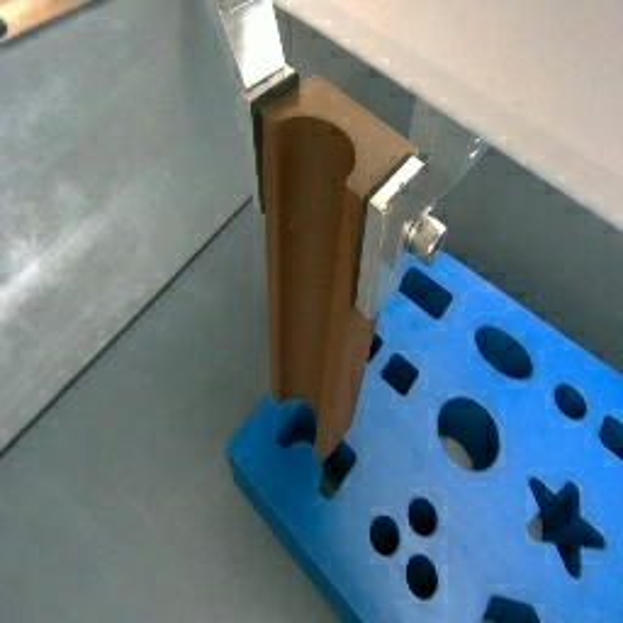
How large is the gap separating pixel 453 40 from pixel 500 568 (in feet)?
0.767

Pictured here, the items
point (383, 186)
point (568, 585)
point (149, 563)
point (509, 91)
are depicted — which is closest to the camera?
point (509, 91)

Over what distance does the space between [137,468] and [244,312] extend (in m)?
0.142

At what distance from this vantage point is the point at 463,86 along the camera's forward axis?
7.0cm

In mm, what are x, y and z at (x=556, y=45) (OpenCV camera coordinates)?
(40, -32, 59)

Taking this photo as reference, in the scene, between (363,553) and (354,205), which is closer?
(354,205)

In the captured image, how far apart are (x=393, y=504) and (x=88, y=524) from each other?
22.3 cm

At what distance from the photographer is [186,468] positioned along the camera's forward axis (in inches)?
11.93

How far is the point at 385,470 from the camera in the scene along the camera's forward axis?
0.252m

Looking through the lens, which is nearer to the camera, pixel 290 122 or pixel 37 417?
pixel 290 122

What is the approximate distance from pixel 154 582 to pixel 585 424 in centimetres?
31.6

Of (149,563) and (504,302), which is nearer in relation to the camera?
(149,563)

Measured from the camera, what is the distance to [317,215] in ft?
0.488

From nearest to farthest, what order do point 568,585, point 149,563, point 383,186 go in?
point 383,186
point 568,585
point 149,563

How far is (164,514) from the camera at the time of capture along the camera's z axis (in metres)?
0.286

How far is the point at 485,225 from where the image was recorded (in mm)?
369

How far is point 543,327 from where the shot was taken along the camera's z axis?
0.309 m

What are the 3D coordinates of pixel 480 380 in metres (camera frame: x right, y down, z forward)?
(0.133, 0.039, 0.285)

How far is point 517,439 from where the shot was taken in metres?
0.262

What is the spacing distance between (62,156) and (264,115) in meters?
0.307

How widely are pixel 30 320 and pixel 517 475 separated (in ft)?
1.279

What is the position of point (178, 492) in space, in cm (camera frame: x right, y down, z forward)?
(-9.8, 10.6, 29.4)

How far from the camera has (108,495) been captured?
0.959 feet
